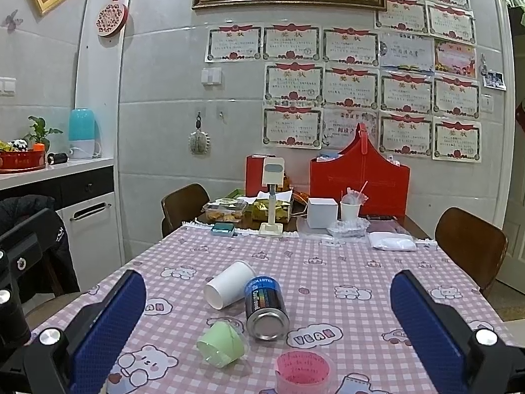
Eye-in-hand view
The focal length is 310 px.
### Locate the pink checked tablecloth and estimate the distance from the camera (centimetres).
(366,316), 51.1 cm

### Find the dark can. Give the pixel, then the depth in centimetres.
(266,308), 43.1 cm

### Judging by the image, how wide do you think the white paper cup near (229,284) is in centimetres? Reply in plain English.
To fit around the white paper cup near (229,284), the fingers should spread 6.1 cm.

